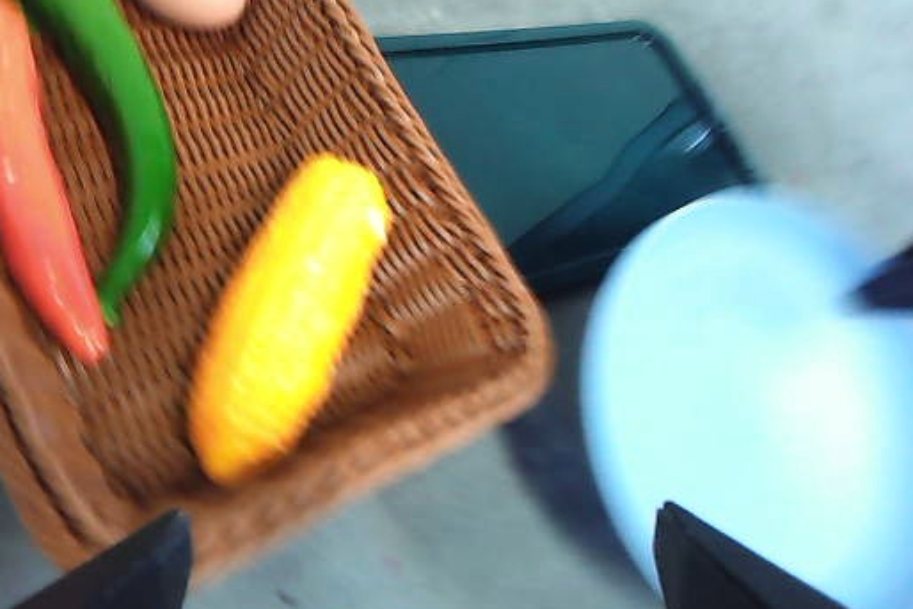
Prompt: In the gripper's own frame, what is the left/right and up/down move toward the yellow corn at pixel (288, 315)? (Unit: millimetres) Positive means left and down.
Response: (+50, +23)

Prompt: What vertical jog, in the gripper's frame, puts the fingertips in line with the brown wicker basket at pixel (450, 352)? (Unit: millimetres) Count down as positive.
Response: +54

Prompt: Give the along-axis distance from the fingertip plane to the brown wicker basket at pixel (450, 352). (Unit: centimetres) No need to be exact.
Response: 21

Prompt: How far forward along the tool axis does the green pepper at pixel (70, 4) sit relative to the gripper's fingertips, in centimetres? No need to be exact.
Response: 24

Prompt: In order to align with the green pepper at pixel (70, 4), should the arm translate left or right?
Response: left

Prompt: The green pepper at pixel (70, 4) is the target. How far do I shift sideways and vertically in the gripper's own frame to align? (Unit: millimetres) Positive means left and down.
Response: (+142, -81)

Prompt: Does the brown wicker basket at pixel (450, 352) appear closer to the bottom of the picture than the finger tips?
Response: no

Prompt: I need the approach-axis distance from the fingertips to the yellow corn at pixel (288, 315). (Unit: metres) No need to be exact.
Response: 0.17

